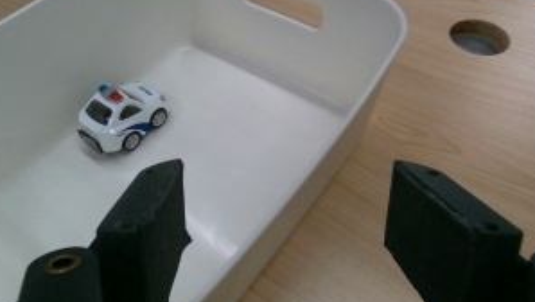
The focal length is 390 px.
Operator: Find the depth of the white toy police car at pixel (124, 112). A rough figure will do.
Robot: Somewhere near 11 in.
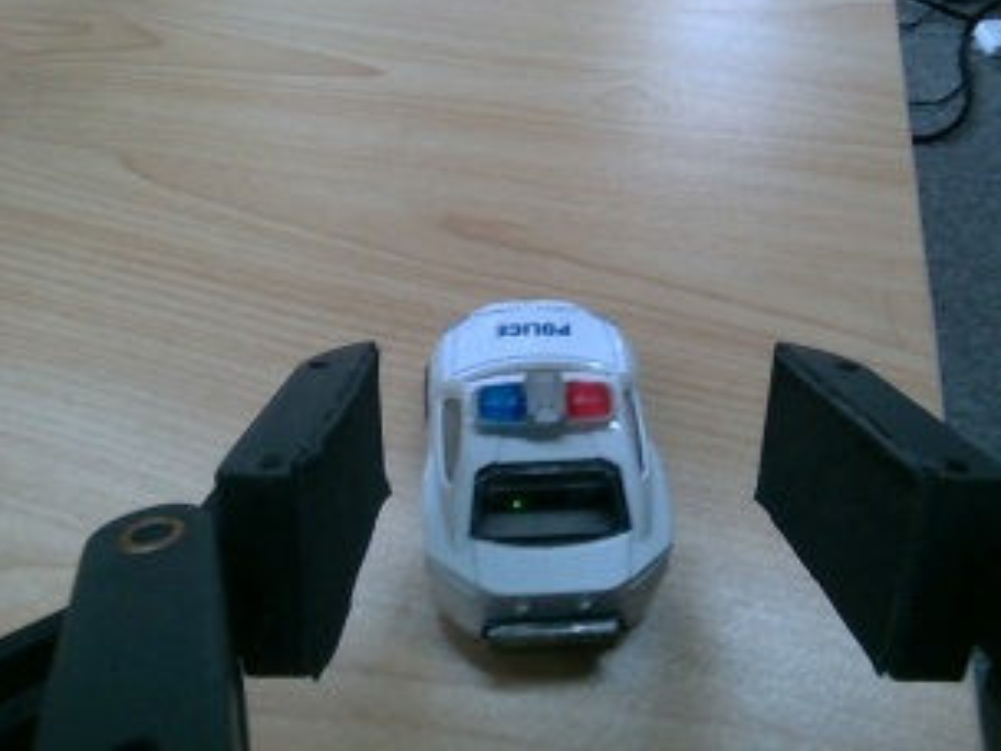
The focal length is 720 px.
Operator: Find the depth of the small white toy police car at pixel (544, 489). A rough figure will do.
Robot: Somewhere near 4 in.
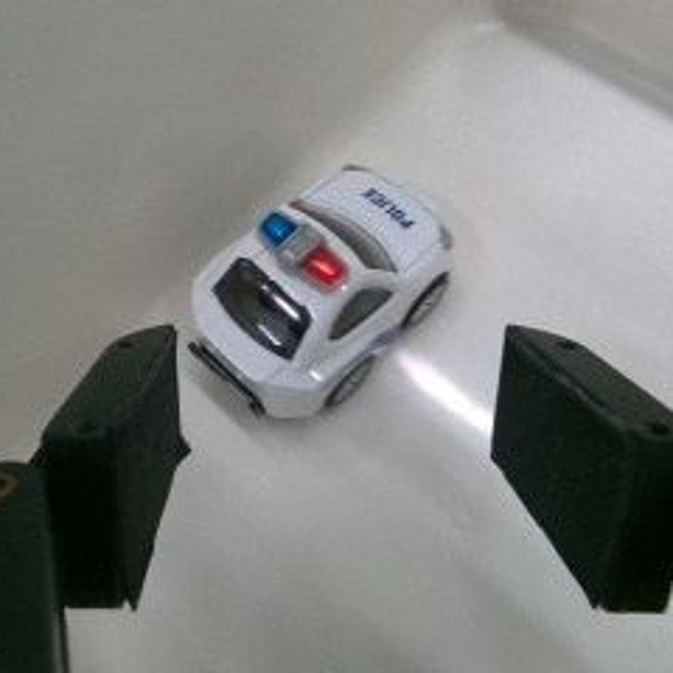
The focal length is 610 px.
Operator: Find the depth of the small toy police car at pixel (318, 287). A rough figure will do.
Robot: Somewhere near 5 in.
